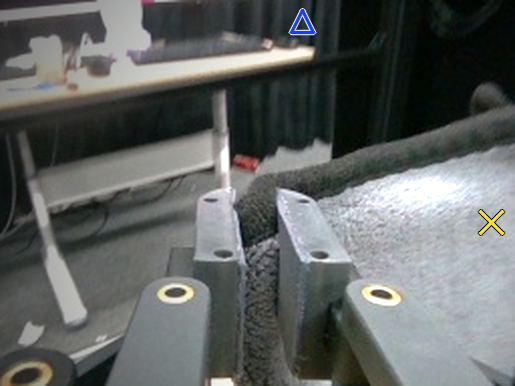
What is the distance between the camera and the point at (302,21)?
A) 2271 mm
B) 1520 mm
A

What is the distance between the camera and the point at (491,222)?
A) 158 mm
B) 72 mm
A

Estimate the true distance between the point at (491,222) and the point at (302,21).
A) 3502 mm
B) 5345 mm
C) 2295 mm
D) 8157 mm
C

